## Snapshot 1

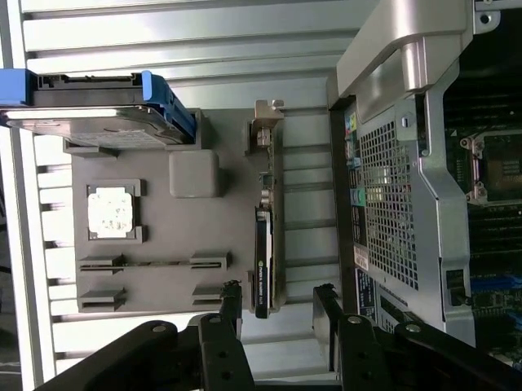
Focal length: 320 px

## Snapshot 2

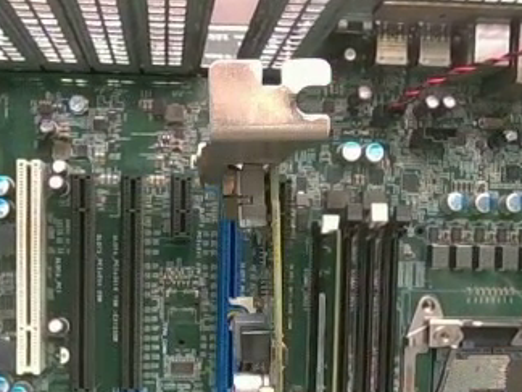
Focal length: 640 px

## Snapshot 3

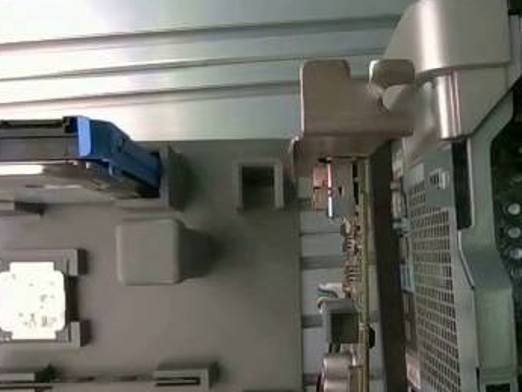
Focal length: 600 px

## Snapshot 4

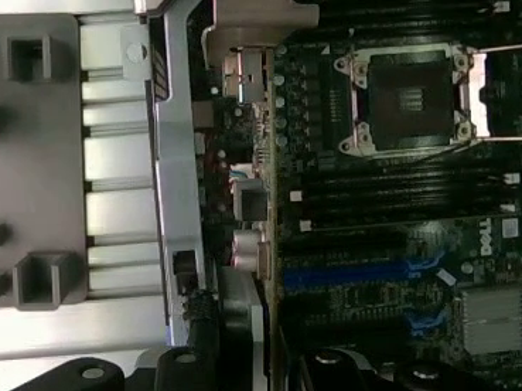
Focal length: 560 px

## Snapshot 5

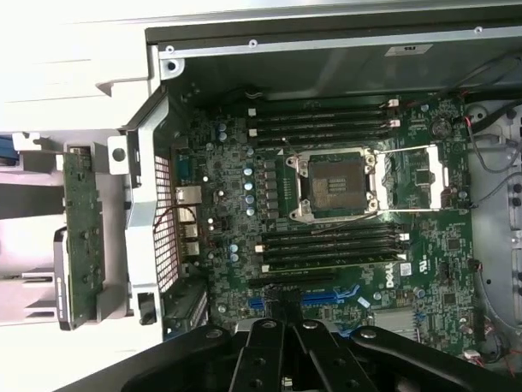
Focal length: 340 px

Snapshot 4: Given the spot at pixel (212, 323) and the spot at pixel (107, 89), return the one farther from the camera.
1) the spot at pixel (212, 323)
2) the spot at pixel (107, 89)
2)
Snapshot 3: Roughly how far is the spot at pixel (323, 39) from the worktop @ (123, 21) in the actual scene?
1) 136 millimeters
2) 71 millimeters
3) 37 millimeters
1)
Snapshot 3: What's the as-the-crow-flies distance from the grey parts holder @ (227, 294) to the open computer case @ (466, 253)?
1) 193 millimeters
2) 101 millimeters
1)
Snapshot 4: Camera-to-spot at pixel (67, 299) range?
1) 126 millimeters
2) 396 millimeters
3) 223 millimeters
2)
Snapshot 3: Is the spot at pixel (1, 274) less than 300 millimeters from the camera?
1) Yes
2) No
2)
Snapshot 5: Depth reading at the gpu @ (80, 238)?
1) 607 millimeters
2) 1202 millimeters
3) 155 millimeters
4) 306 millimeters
4)
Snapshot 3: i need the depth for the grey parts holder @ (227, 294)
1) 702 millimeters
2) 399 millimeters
2)
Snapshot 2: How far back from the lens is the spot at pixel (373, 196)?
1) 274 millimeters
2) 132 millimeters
1)
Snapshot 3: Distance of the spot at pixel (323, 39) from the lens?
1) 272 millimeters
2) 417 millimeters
2)
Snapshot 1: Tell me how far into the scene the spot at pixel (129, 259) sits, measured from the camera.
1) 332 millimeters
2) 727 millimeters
1)
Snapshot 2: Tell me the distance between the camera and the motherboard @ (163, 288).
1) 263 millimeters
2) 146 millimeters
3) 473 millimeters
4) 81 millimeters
1)
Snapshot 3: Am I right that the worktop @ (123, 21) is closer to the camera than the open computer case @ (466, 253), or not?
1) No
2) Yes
1)
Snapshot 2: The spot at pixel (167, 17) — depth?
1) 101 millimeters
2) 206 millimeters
2)
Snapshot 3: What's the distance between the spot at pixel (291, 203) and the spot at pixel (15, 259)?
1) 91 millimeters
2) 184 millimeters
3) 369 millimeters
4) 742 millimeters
2)
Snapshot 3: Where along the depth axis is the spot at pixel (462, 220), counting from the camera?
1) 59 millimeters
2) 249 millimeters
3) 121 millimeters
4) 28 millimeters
2)
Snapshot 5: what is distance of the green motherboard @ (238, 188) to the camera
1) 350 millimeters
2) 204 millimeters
1)
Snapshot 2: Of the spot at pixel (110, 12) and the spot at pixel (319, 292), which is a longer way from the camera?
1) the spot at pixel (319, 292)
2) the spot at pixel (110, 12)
1)
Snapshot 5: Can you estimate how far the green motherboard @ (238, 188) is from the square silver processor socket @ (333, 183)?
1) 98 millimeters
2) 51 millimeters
1)
